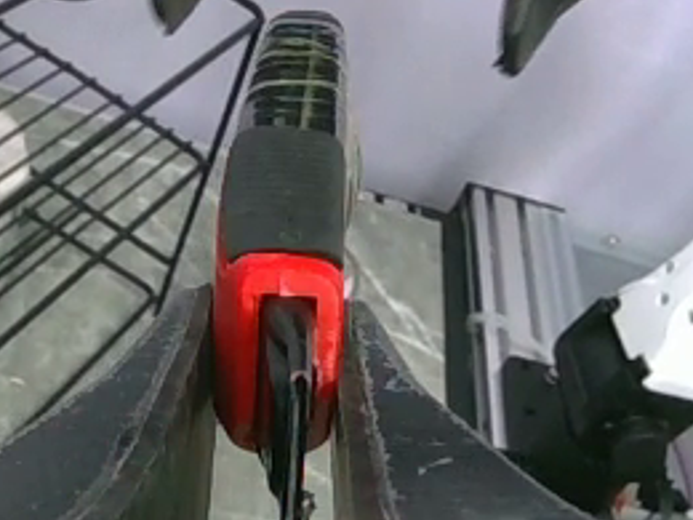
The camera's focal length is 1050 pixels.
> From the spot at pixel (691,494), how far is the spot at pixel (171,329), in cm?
Roughly 69.6 cm
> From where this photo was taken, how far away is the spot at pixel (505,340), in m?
Roughly 0.794 m
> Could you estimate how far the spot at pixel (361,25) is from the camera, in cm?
Roughly 79.4 cm
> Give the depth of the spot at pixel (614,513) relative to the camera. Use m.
Roughly 0.682 m
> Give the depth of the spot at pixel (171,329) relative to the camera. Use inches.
Roughly 5.1 in
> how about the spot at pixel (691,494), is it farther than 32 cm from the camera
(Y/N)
Y
